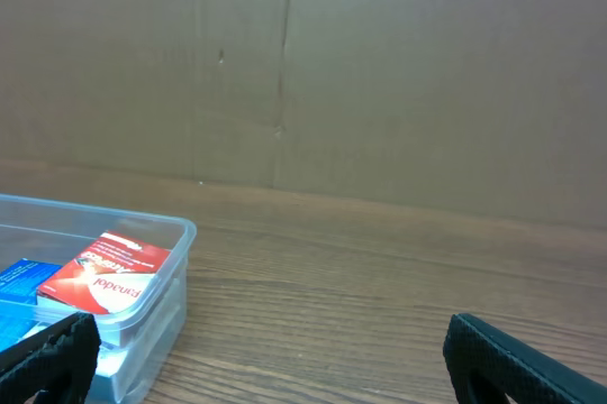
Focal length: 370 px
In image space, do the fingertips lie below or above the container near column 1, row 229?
below

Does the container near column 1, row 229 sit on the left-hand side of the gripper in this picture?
yes

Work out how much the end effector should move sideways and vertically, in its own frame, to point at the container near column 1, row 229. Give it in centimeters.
left 27.1 / down 10.8

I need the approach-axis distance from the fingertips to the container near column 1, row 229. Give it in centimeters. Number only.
24.8

